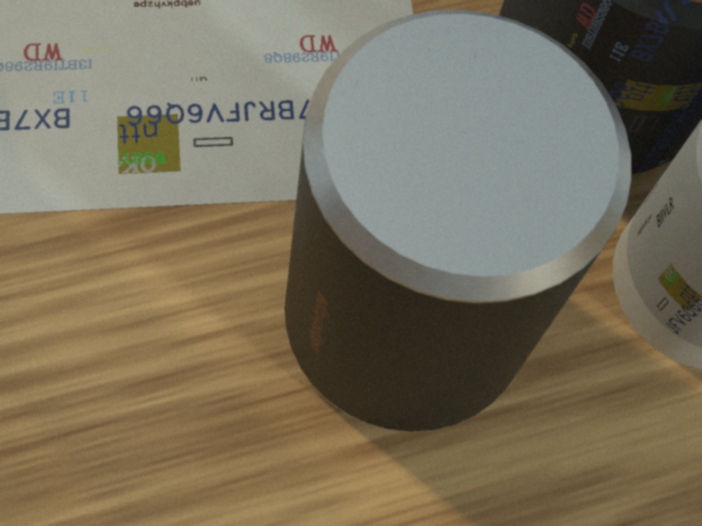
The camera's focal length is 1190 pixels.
> which one closer to camera, the surface at <444, 358> or the surface at <84, 271>?
The surface at <444, 358>
> Which is the far one, the surface at <212, 259> or the surface at <458, 59>?
The surface at <212, 259>
> I'd like the distance from the camera to the surface at <390, 334>.
0.277 m
> Report the depth value at the can @ <446, 213>.
0.253 m
> What margin of depth does the surface at <438, 0> have over the surface at <49, 278>?
0.054 m
